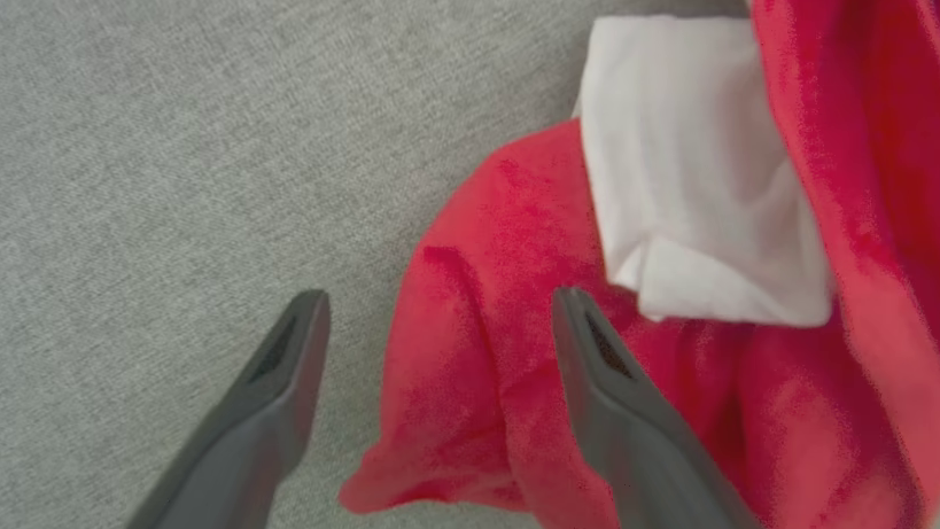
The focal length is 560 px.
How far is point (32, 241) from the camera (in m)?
0.146
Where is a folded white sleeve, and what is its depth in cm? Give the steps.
Position in the image: (696, 184)
Endpoints: (669, 15), (726, 320)
Size in pixels = √((726 - 669)² + (320 - 15)²) = 310 px
Actual size ≈ 6.3 cm
Depth = focal length · actual size / size in pixels = 560 · 6.3 / 310 = 11.4 cm
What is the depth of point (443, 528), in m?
0.146
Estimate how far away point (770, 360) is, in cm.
10.4
